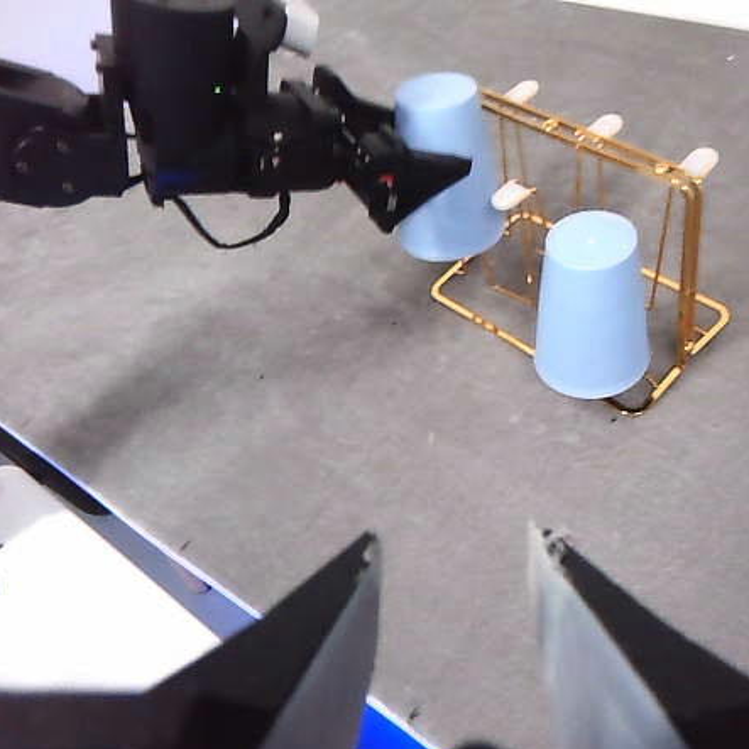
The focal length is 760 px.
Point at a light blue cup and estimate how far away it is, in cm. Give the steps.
Pixel: (438, 105)
Endpoints: (448, 73), (451, 259)
Size in the image = √((451 − 448)² + (259 − 73)²) = 186 px
Physical size ≈ 12.1 cm
Depth = focal length × physical size / size in the image = 760 × 12.1 / 186 = 49.4 cm
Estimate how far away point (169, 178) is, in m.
0.420
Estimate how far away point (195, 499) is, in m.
0.580
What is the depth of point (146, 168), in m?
0.421
